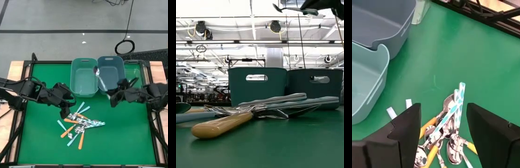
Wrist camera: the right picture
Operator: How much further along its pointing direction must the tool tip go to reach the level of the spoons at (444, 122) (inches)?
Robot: 8.4
